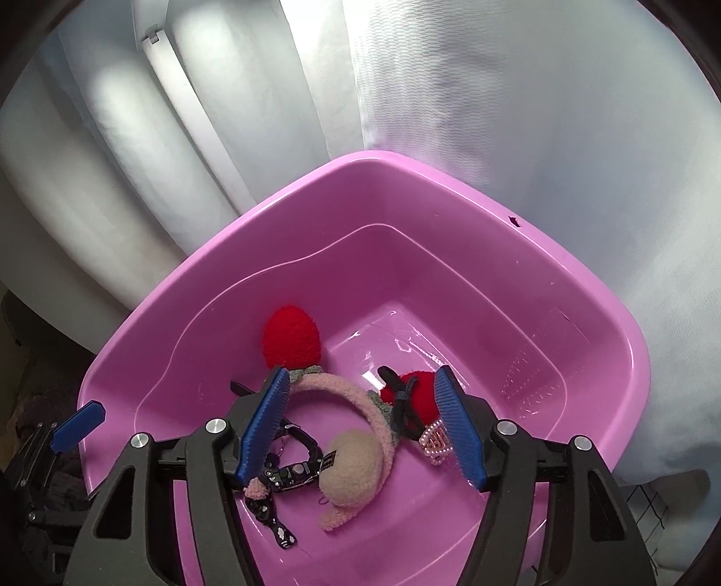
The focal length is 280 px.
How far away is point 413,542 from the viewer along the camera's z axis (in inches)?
7.75

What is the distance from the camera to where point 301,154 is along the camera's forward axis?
35.1cm

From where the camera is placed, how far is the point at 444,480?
8.77 inches

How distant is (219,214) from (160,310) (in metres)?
0.230

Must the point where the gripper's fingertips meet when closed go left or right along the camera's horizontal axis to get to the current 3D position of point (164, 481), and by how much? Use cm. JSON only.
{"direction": "left", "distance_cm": 6.4}

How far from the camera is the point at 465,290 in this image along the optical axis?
197 mm

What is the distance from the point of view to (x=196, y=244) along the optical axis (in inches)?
13.18

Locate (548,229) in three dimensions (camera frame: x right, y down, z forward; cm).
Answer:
(14.8, -6.2, 17.9)

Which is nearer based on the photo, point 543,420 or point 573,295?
point 573,295

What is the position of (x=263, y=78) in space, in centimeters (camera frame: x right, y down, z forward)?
(-12.2, -28.1, 23.8)

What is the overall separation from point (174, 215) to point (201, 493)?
1.155 ft

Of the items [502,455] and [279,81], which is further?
[279,81]

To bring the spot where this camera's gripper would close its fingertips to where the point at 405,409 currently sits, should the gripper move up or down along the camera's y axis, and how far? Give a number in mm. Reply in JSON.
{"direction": "down", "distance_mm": 52}

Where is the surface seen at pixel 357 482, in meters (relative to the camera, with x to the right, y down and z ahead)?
(-0.004, 0.138, 0.187)

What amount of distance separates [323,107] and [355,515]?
423 mm

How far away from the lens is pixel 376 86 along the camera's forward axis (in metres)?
0.134

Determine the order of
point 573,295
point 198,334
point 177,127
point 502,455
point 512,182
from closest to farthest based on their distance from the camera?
1. point 502,455
2. point 573,295
3. point 512,182
4. point 198,334
5. point 177,127

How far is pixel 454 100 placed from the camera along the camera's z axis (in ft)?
0.349

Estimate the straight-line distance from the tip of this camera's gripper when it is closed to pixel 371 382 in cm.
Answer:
16.9

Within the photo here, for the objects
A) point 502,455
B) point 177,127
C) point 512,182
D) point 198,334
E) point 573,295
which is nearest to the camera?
point 502,455

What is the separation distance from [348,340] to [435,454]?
162 mm

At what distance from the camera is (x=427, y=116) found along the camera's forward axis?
0.418ft

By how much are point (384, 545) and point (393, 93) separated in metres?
0.375

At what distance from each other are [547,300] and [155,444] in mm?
186

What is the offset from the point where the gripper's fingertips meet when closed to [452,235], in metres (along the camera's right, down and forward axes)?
(0.059, -0.084, 0.045)

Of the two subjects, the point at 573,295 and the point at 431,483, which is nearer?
the point at 573,295

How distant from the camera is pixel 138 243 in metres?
0.322
